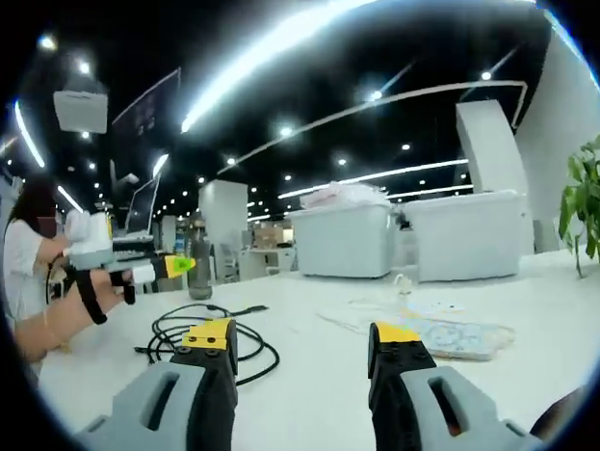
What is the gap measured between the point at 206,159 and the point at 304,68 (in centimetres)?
314.5

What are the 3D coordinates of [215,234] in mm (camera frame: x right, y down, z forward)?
(-2079, 224, 4689)

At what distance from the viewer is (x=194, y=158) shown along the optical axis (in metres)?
4.08

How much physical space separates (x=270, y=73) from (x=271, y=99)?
541mm

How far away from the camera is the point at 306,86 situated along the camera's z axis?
2377 mm

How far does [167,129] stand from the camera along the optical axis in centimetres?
61.1

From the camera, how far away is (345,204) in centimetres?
68.9

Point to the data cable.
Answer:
(263, 344)

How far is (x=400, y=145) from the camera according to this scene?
12.623ft

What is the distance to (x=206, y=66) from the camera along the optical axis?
5.443ft

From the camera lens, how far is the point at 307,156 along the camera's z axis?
4.55m

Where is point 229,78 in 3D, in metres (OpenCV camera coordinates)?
(-0.787, -1.598, 1.699)

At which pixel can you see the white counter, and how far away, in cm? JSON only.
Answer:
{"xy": [307, 380], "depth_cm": 17.0}

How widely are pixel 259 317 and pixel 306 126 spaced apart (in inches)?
128.87

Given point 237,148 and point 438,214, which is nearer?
point 438,214

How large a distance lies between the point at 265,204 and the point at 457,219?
5.55 m

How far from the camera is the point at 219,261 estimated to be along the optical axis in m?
4.56

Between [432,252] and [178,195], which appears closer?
[432,252]
